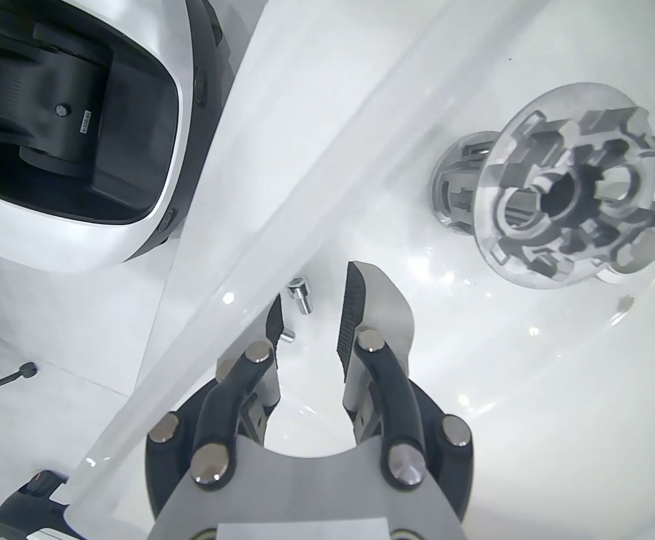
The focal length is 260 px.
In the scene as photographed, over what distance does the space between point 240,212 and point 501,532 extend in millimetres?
387

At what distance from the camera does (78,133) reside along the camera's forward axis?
41.1cm

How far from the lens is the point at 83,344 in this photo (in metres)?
0.772

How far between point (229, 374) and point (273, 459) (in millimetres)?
28

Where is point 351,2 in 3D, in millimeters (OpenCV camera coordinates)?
(10, -106, 98)

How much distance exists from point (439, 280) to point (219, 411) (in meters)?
0.120

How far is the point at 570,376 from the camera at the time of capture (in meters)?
0.170

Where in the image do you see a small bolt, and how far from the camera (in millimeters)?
[300,292], 142 millimeters

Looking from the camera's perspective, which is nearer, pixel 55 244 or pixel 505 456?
pixel 505 456

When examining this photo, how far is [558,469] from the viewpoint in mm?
212

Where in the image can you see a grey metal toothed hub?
[568, 197]

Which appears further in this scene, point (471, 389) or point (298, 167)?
point (471, 389)

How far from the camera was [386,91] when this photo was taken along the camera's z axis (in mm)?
110

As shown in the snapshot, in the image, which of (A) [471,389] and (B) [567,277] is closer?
(B) [567,277]

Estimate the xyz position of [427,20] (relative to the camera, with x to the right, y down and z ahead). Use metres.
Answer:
(0.040, -0.100, 0.100)

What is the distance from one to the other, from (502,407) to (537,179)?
176mm

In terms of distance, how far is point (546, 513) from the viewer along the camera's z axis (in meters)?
0.240

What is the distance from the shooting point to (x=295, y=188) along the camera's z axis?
12.5cm

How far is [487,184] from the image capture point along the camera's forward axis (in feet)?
0.231
